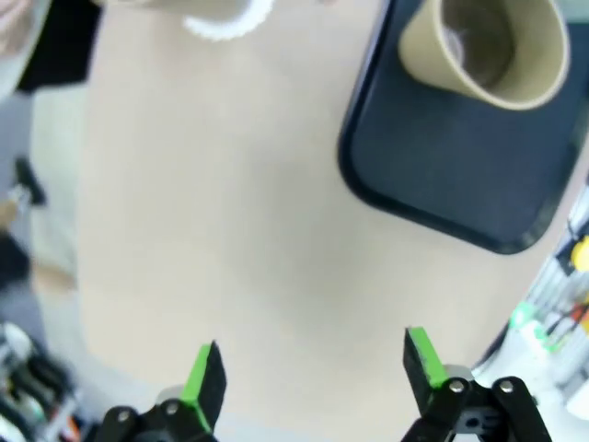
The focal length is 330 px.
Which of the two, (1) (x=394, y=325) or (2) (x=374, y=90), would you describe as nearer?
(2) (x=374, y=90)

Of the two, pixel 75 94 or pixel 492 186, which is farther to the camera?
pixel 75 94

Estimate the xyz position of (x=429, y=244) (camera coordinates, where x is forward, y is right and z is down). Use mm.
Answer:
(348, 149, 19)

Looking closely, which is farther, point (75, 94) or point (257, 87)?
point (75, 94)

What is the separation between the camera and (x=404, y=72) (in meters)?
0.28

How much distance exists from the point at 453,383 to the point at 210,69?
12.65 inches

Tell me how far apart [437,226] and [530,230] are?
123 millimetres

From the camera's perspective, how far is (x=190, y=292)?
16.02 inches

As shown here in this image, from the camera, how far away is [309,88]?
0.982 ft

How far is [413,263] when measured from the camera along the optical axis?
0.36 meters

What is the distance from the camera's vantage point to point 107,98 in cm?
31.9

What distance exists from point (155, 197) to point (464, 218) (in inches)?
13.46

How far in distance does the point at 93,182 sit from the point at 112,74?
0.14 metres

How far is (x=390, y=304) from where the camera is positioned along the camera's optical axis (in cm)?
38.4

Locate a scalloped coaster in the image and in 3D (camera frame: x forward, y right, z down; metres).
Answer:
[231, 20], at (0.278, -0.060, -0.199)

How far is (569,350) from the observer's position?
501 mm

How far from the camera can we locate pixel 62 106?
1201 mm

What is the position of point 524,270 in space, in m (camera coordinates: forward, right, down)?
(0.348, 0.287, 0.054)
